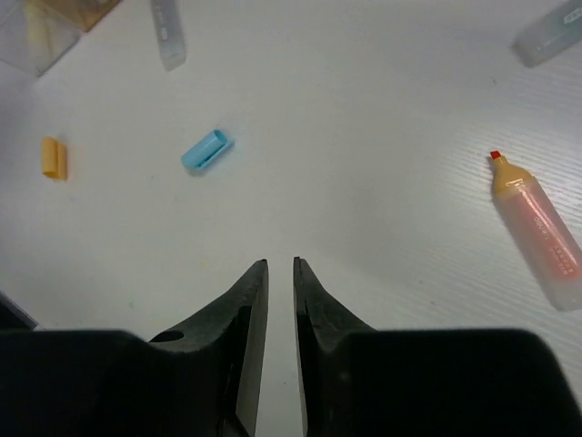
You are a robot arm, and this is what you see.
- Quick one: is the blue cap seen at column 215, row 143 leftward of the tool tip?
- yes
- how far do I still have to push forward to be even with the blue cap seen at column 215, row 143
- 15.5 centimetres
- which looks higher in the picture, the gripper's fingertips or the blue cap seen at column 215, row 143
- the blue cap seen at column 215, row 143
